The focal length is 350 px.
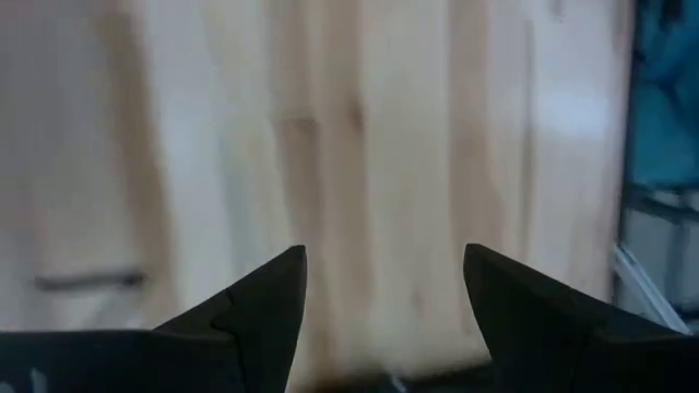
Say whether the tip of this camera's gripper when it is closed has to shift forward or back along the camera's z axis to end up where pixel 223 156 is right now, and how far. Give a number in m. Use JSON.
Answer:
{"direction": "forward", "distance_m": 0.194}

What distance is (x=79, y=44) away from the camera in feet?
0.87

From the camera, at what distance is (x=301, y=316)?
9.8cm

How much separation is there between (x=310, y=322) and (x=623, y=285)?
0.40 meters

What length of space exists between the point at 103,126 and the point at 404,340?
0.34 m

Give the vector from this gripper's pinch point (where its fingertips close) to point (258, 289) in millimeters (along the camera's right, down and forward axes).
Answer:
(-30, 0, -35)

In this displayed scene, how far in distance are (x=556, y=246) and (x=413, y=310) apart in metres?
0.19

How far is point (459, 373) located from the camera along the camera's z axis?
40.6 cm

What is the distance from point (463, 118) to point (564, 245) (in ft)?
0.67

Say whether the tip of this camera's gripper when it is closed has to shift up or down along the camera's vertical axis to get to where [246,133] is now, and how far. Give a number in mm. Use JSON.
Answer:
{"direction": "up", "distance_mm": 77}

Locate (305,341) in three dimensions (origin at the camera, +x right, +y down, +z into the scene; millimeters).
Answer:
(-47, 139, 349)

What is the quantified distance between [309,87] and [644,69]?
0.40 m

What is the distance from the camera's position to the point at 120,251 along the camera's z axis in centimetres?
29.3

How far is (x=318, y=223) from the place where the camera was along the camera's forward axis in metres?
0.33

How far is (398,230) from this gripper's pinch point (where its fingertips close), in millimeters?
251

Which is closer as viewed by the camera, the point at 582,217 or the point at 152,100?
the point at 152,100

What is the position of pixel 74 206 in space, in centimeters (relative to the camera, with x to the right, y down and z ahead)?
(-22.2, 0.5, 28.0)

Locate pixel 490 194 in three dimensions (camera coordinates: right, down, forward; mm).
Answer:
(149, -6, 380)

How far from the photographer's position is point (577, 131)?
39.8 centimetres

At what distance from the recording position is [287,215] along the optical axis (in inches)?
12.82

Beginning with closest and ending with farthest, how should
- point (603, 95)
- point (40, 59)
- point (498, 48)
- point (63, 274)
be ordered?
point (40, 59), point (63, 274), point (498, 48), point (603, 95)

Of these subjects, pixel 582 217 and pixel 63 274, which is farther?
pixel 582 217

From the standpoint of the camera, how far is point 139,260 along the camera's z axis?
0.30m

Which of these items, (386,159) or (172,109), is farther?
(386,159)

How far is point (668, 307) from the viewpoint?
432 mm

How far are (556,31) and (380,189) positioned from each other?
0.835ft

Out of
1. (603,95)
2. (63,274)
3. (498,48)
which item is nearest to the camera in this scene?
(63,274)
